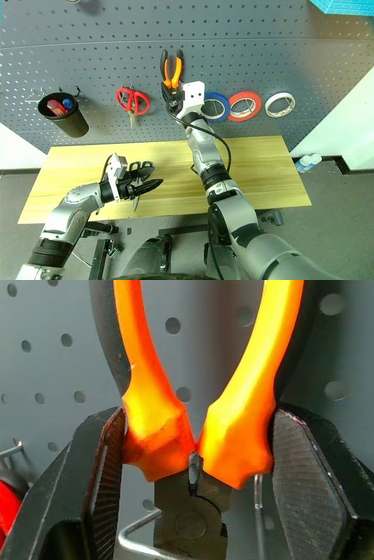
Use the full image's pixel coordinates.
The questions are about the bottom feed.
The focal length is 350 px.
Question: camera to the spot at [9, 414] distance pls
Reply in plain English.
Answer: The spot at [9, 414] sits about 16.0 centimeters away.

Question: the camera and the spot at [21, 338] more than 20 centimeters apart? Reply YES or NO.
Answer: NO

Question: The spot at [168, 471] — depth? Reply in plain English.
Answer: It's 9.1 centimeters away.

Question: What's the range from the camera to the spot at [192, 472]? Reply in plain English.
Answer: 9.4 centimeters.

